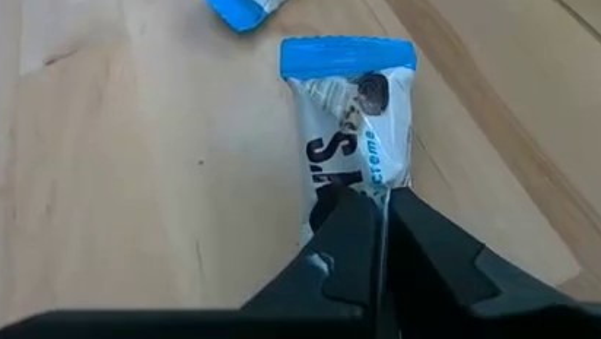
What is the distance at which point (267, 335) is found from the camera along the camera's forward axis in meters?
0.04

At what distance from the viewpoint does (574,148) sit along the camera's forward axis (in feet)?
0.32

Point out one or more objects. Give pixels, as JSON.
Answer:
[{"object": "blue-and-white candy", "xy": [349, 120]}]

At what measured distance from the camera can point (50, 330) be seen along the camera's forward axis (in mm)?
36

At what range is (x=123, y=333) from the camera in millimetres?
36

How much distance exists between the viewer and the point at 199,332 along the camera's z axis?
0.117 ft

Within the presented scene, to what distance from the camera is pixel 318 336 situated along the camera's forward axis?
3.5 centimetres

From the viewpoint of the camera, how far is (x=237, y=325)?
3.5 centimetres
